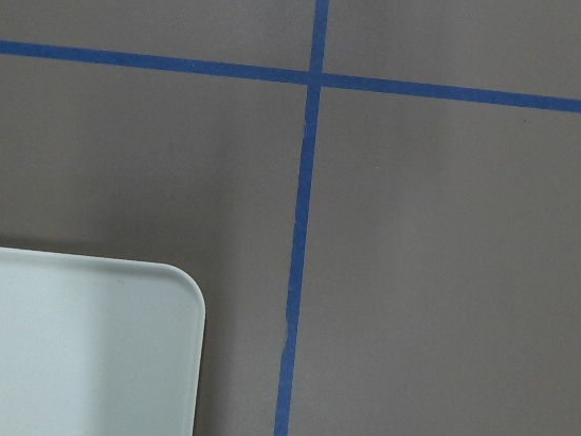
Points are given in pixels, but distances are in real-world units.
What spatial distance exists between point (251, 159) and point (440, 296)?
0.585 ft

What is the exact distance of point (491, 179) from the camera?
14.61 inches

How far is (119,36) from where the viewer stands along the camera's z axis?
14.59 inches

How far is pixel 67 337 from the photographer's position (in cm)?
36.6

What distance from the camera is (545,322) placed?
0.37m

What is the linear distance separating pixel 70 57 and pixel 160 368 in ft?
0.80

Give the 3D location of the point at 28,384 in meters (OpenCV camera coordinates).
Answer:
(-0.193, 0.123, 0.365)

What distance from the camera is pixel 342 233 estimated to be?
0.37 metres

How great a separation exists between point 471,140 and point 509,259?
0.316 feet

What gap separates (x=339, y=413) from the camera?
1.213ft

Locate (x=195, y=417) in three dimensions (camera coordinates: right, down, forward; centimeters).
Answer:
(-7.1, 14.9, 36.9)

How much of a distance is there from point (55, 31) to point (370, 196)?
0.885 ft

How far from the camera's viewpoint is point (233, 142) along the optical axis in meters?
0.37

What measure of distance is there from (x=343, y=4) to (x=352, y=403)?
304 mm

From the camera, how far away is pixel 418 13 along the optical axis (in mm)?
371

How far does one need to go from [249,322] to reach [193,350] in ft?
0.15

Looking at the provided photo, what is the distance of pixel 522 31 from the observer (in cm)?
37.1

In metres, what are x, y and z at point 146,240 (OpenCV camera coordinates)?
(-0.108, 0.017, 0.370)
